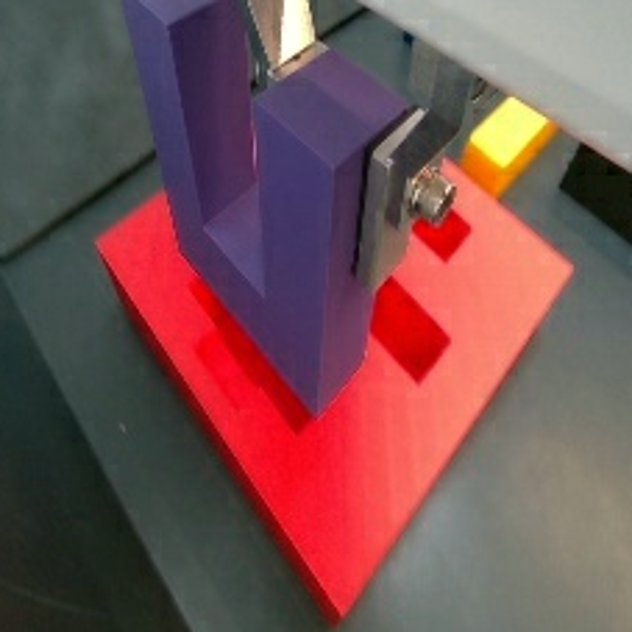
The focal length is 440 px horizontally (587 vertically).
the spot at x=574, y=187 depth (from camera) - 39.5 cm
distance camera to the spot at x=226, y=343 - 26.8 cm
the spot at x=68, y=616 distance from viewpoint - 17.3 cm
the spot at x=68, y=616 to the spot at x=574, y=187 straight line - 44.0 cm
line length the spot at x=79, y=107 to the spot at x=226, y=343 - 22.3 cm
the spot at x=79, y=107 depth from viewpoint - 35.9 cm
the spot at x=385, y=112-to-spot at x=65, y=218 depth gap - 25.1 cm
